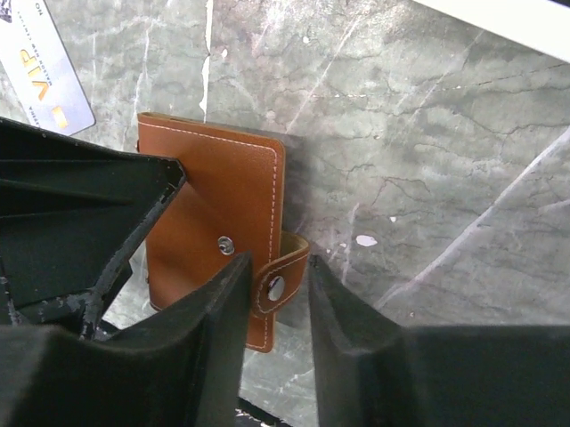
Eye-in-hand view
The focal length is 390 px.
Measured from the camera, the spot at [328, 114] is 14.8 cm away.
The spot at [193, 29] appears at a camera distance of 16.1 cm.
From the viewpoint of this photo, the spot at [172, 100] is 17.9 cm away.
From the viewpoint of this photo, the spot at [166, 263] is 19.7 cm away.
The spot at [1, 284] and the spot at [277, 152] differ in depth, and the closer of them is the spot at [1, 284].
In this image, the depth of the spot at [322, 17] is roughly 13.6 cm.
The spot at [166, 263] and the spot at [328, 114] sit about 11.0 cm from each other.
